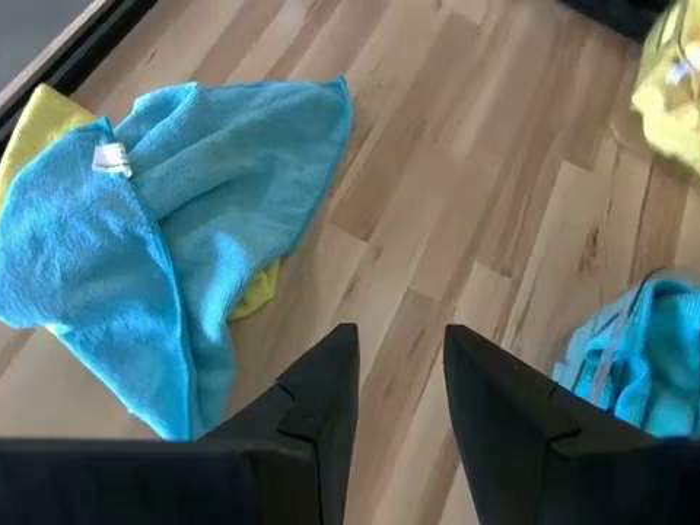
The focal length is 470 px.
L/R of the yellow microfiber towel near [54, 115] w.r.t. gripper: Left
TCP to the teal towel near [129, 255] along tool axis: 19.6cm
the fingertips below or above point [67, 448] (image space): Above
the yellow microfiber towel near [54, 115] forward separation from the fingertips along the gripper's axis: 26.5cm
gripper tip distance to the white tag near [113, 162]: 28.9cm
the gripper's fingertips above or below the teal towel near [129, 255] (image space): Below
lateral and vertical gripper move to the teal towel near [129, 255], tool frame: Left: 16.6cm, down: 4.4cm
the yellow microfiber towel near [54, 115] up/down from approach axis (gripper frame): Up: 4.2cm
